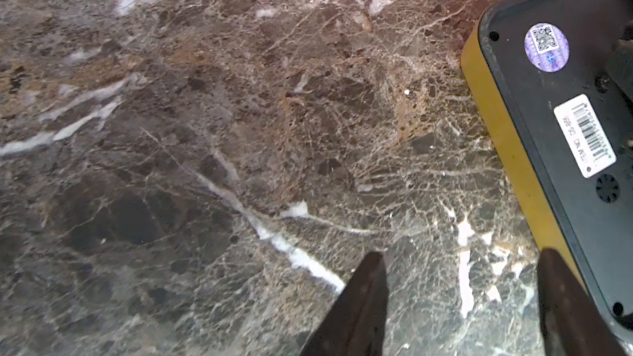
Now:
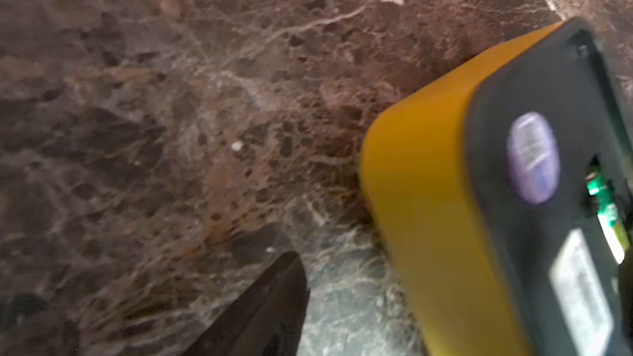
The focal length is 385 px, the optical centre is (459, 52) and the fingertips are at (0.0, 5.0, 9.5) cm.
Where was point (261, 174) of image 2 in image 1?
[421, 106]
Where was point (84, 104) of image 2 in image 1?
[340, 76]
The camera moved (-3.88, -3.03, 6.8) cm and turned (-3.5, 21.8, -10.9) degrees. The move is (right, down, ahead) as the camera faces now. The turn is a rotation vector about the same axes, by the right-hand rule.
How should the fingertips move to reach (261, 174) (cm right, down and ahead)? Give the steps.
Same point in image 1: (421, 106)
Lens distortion: small
With the camera's turn undone = (421, 106) rotated by (3.5, -21.8, 10.9) degrees = (252, 63)
Disparity in y = 63 - 174 = -111 px
Pixels from centre = 63 - 52 = 11 px
Depth = (focal length · move down - pixels from centre · move ahead) / disparity = (385 · (-3.03) - 11 · 6.8) / (-111) = (-1166.55 - 74.8) / (-111) = -1241.35 / (-111) = 11.2 cm
Right of the camera ≈ -5.7 cm
Down from the camera ≈ 3.3 cm
Offset = (right, down, depth) - fingertips = (-5.7, 3.3, 11.2) - (0.0, 5.0, 9.5) = (-5.7, -1.7, 1.7) cm
Is that point where the fingertips would close? no
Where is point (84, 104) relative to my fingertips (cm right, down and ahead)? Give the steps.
Same point in image 1: (340, 76)
Lens distortion: small
With the camera's turn undone = (340, 76) rotated by (3.5, -21.8, 10.9) degrees = (148, 11)
Disparity in y = 11 - 104 = -93 px
Pixels from centre = 11 - 52 = -41 px
Depth = (focal length · move down - pixels from centre · move ahead) / disparity = (385 · (-3.03) - (-41) · 6.8) / (-93) = (-1166.55 - (-278.8)) / (-93) = -887.75 / (-93) = 9.5 cm
Right of the camera = (x - centre x) · depth / focal length = (84 - 459) · 9.5 / 385 = -9.3 cm
Down from the camera = (y - centre y) · depth / focal length = (104 - 52) · 9.5 / 385 = 1.3 cm
Offset = (right, down, depth) - fingertips = (-9.3, 1.3, 9.5) - (0.0, 5.0, 9.5) = (-9.3, -3.7, 0.0) cm
Is that point where the fingertips would close? no
